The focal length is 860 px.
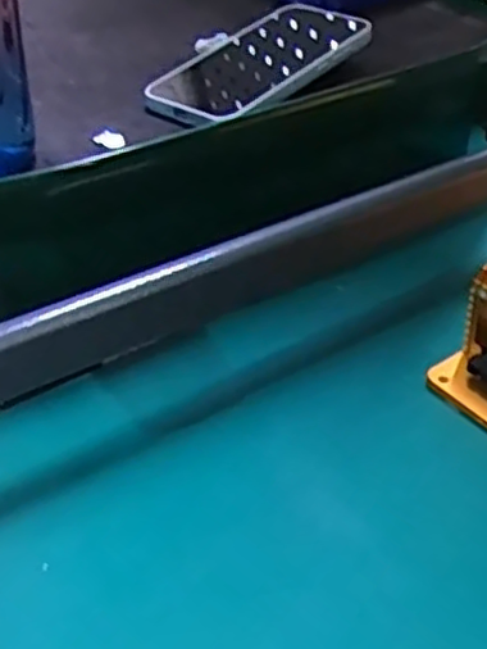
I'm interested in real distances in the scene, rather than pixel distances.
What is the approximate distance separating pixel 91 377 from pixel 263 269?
0.125 metres

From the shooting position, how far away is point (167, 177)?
1.784ft

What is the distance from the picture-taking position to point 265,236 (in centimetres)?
46.3

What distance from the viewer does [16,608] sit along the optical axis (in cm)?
40.2

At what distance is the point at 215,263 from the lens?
452 millimetres

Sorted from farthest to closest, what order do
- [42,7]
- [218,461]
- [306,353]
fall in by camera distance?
1. [42,7]
2. [306,353]
3. [218,461]

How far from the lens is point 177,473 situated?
1.504 feet

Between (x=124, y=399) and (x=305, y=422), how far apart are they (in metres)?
0.104

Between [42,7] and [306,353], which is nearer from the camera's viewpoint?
[306,353]

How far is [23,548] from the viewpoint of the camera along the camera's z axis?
0.425 meters

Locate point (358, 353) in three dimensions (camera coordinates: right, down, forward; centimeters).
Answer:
(7.1, 1.7, 52.8)

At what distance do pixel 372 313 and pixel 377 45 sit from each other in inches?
7.26

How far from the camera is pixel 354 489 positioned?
1.442ft

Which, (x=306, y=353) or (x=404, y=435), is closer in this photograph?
(x=404, y=435)

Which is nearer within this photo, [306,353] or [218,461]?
[218,461]

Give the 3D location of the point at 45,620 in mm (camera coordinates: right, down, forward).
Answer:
(-89, 134, 400)

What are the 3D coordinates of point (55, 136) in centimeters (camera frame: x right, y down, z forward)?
(-10.5, -10.6, 48.9)

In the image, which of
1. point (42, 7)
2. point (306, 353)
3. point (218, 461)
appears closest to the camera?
point (218, 461)

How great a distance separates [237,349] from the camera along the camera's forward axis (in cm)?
52.9

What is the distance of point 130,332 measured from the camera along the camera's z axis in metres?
0.453

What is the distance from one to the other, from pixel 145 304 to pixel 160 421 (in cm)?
7.6

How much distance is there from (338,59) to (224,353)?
201mm

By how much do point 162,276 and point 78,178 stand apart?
95 millimetres
